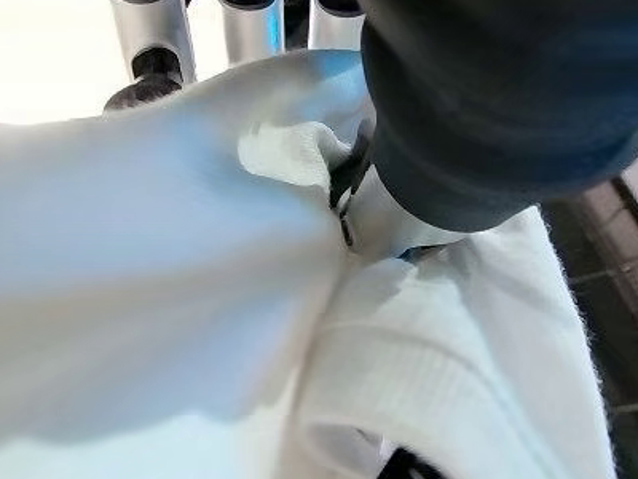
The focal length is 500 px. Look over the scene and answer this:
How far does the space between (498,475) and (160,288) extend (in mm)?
60

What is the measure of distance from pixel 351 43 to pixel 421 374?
0.065m

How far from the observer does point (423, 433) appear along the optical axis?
7.6 centimetres

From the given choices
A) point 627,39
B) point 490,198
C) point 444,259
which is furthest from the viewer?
point 444,259

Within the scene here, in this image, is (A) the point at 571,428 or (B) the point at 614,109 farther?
(A) the point at 571,428

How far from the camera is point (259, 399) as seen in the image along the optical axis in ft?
0.275

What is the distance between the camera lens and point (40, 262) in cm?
8.1

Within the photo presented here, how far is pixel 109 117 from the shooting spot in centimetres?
8.8

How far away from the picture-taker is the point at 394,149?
0.069 metres

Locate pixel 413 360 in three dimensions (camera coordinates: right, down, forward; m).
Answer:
(0.015, 0.019, 0.080)

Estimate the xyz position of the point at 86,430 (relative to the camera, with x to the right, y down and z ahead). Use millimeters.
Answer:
(-37, 30, 78)

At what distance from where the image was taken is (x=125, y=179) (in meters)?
0.085

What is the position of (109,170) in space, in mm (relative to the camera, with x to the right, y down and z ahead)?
(-37, -12, 85)

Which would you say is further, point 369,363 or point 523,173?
point 369,363

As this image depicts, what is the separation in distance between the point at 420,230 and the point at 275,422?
41mm

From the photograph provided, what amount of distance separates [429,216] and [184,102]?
0.048 m

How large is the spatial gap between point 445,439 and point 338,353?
2.0 centimetres

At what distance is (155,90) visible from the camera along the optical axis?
0.099 metres

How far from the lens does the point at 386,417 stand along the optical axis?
77 mm

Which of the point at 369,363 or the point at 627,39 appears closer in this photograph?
the point at 627,39

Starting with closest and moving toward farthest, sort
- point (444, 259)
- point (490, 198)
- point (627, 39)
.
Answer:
point (627, 39), point (490, 198), point (444, 259)

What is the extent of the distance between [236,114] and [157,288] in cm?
3.4

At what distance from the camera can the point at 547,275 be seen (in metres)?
0.096
